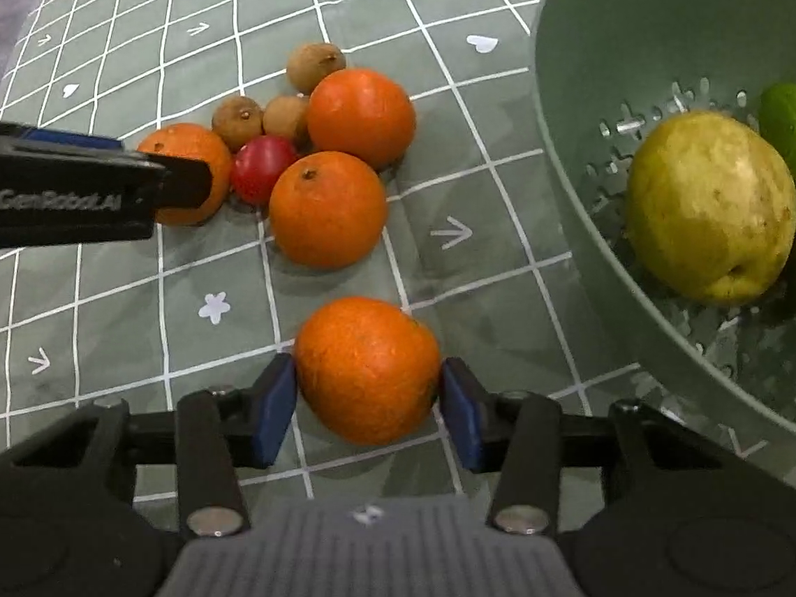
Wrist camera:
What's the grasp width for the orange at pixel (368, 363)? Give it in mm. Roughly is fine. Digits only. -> 39
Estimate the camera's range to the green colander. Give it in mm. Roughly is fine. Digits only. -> 173
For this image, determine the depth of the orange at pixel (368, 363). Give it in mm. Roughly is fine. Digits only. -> 122
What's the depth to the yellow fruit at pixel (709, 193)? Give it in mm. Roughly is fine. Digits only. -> 124
